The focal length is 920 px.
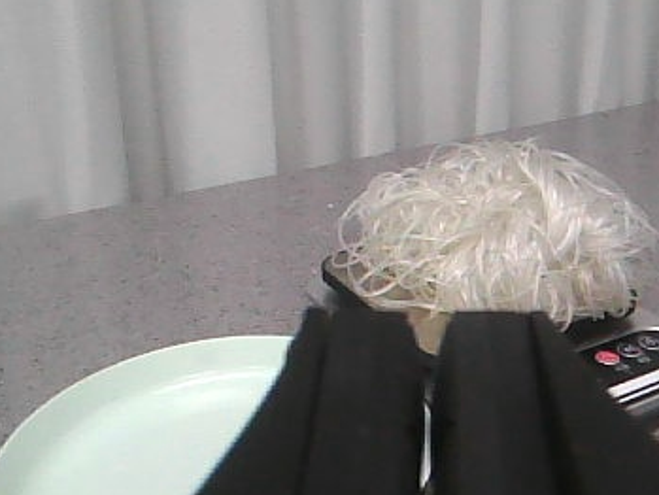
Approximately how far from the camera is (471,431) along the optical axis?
94mm

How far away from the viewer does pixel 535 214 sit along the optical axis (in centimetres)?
45.0

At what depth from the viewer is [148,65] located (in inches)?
30.30

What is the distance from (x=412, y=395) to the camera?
0.324ft

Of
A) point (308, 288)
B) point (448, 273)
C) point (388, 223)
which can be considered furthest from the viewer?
point (308, 288)

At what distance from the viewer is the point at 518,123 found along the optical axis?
95.0 cm

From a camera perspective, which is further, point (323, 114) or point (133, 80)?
point (323, 114)

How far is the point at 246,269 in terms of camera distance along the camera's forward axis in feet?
2.076

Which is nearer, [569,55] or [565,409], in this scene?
[565,409]

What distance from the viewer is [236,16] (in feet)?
2.478

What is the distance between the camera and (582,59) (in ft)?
3.132

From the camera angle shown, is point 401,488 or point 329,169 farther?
point 329,169

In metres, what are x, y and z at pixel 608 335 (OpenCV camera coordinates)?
(0.145, 0.046, 0.475)

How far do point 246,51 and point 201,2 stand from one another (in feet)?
0.176

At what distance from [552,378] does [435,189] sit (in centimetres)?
40.7

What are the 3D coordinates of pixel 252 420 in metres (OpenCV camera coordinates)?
(-0.007, 0.017, 0.093)

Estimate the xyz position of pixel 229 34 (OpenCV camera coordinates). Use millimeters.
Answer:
(-82, -174, 760)

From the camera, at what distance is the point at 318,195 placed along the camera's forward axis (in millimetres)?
762

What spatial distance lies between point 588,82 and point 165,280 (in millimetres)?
548

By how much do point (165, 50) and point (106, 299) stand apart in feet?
0.837

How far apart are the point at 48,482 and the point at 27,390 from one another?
99 mm

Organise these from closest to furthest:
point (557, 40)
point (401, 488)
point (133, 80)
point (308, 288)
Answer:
point (401, 488), point (308, 288), point (133, 80), point (557, 40)
